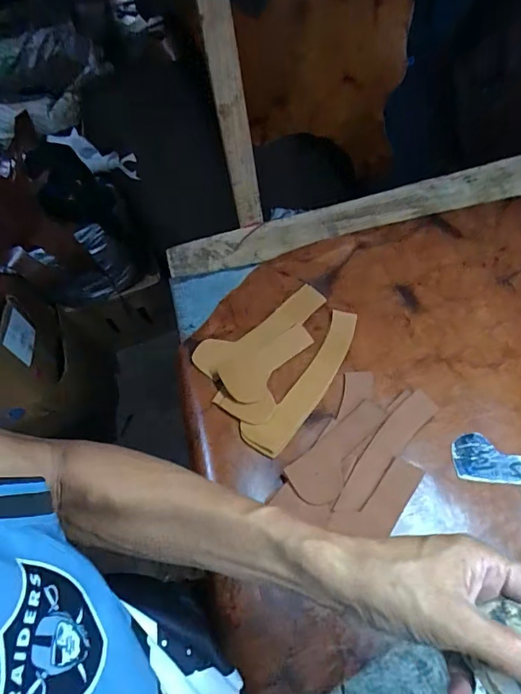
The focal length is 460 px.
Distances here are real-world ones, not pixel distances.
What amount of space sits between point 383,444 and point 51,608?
367mm

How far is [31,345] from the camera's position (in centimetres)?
128.3

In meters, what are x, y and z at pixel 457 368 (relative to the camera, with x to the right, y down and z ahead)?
(0.240, 0.026, 0.555)

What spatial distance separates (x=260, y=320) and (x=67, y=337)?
116.7cm

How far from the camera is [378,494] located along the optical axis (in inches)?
18.72

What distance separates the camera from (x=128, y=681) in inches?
9.61

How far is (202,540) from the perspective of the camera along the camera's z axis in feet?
1.001

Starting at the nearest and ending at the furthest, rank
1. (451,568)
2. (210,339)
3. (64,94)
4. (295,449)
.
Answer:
(451,568), (295,449), (210,339), (64,94)

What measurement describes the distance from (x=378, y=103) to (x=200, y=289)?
99.4 cm

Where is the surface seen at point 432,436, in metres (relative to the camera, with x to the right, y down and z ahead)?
(0.191, 0.099, 0.506)

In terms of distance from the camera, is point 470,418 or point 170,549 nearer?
point 170,549

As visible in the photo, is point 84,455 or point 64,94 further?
point 64,94

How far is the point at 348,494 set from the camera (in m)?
0.478

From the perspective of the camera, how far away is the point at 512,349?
0.560m

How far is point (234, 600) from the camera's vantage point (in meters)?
0.433

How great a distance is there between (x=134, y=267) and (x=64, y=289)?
0.739 ft

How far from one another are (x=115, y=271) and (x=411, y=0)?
1.054 m

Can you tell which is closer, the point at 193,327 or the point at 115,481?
the point at 115,481

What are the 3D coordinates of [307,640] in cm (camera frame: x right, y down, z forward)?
(4.3, 26.9, 41.8)

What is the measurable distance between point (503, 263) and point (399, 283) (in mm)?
145

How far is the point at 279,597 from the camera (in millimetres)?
435

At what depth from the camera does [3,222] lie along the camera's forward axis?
1389 millimetres

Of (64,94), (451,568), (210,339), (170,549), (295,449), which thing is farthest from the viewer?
(64,94)
